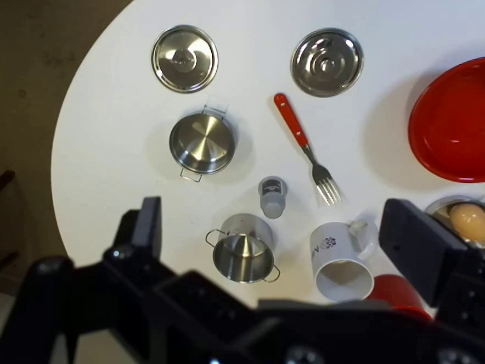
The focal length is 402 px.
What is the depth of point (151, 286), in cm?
10.0
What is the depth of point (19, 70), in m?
1.645
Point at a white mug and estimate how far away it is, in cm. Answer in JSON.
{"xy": [338, 251], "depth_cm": 56.5}
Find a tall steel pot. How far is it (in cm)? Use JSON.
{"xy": [245, 244], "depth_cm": 63.9}
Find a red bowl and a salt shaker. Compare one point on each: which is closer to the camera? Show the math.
Red bowl: pixel (463, 128), depth ≈ 53.9 cm
Salt shaker: pixel (272, 195), depth ≈ 59.5 cm
Comparison: 53.9 < 59.5
Closer to the camera: red bowl
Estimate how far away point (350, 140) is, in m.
0.580
